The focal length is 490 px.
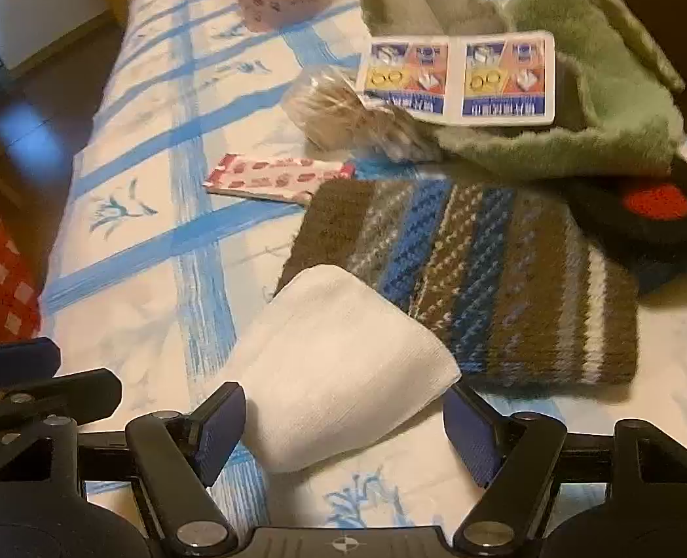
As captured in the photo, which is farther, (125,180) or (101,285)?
(125,180)

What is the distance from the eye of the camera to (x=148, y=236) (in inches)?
10.81

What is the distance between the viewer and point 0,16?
2.045 m

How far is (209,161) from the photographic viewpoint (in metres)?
0.306

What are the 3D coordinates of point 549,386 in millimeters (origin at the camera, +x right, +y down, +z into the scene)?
(77, 41, 169)

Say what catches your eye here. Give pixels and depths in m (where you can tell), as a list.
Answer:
- green towel (595, 98): 0.203 m
- clear bag (346, 111)
- pink sachet (274, 177): 0.272 m
- blue-checked tablecloth (137, 281): 0.254 m
- printed card (458, 78): 0.221 m
- grey cloth (425, 0): 0.239 m

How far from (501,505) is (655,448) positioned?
3.5cm

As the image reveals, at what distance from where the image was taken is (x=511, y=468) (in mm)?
74

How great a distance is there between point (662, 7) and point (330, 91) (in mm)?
186

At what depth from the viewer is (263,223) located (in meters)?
0.257

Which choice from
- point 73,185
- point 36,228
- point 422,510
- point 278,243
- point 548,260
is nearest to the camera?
point 422,510

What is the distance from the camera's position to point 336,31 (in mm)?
380

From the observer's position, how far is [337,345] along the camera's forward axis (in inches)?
6.58

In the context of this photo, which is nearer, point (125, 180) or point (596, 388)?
point (596, 388)

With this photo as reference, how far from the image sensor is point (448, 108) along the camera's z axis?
8.77 inches

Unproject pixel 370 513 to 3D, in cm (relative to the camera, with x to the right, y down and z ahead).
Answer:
(0.9, 8.3, 15.8)

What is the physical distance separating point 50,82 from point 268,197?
8.739 feet

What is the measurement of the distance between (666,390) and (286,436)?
14.4 cm
